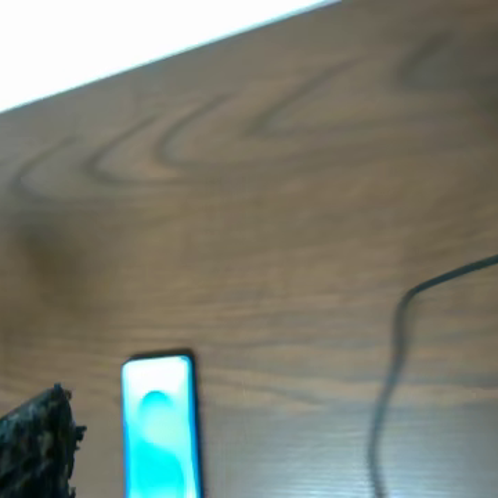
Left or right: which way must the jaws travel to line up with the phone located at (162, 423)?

Left.

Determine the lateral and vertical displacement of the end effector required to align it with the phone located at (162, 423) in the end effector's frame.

Left 4.1 in, down 9.0 in.

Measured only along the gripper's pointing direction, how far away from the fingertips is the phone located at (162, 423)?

8.5 in.

